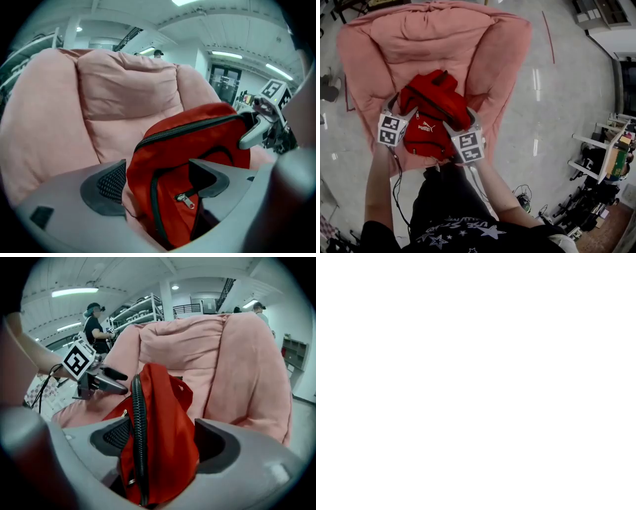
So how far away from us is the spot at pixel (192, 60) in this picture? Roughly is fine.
2250 millimetres.

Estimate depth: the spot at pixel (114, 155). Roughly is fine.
152 millimetres.

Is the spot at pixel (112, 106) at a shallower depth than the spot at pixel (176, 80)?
Yes.

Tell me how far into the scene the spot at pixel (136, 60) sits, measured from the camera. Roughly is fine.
173 millimetres.

